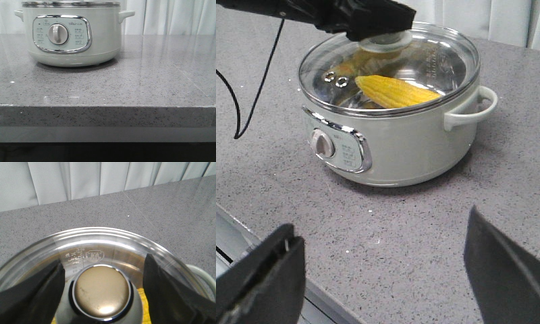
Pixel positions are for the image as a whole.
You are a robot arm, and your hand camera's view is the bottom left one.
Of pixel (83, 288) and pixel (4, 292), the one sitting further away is pixel (83, 288).
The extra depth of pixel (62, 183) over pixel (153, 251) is 9.7 inches.
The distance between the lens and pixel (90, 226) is 17.2 inches.
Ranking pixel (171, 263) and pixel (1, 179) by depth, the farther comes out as pixel (1, 179).
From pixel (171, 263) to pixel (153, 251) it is 1.0 inches.
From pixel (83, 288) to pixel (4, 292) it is 2.0 inches.
